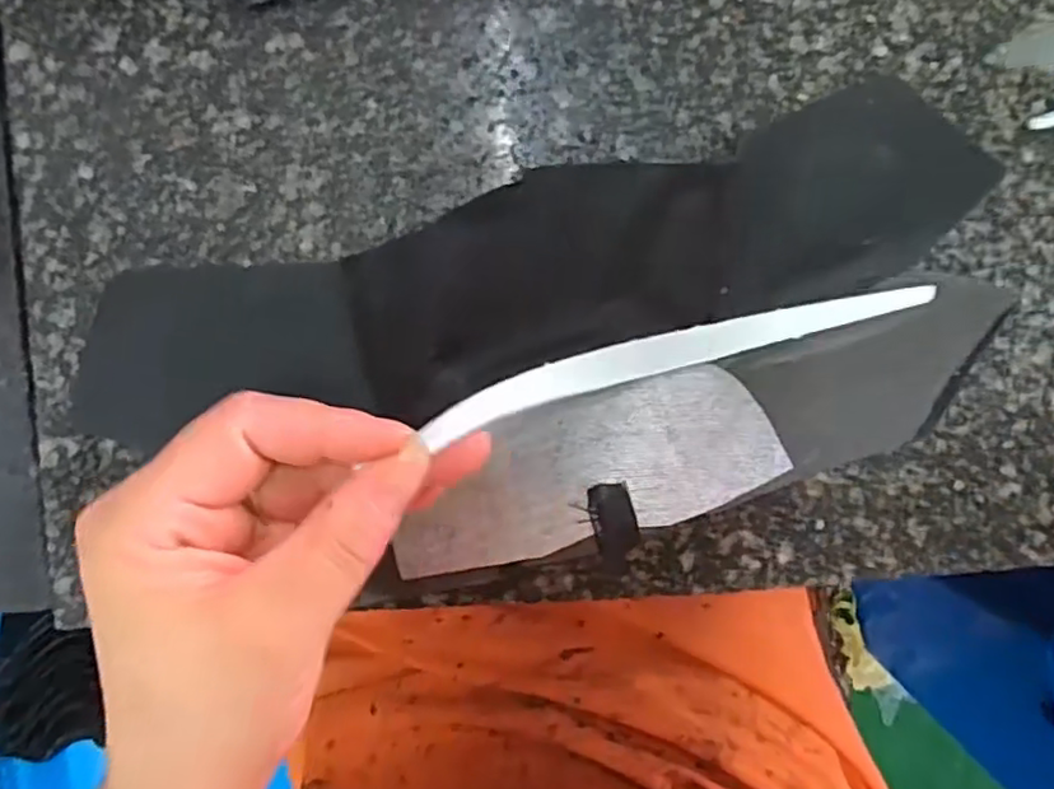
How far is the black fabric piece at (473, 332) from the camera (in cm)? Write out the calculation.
Opposite edges: (70, 415), (999, 172)
Physical span ≈ 33.7 cm
Span in pixels = √((999 - 70)² + (415 - 172)²) = 960 px
Focal length ≈ 760 px
Distance from the camera = focal length × physical span / span in pixels = 760 × 33.7 / 960 = 26.7 cm
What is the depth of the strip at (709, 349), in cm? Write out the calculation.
Opposite edges: (419, 440), (927, 287)
Physical span ≈ 17.3 cm
Span in pixels = √((927 - 419)² + (440 - 287)²) = 531 px
Distance from the camera = focal length × physical span / span in pixels = 760 × 17.3 / 531 = 24.8 cm
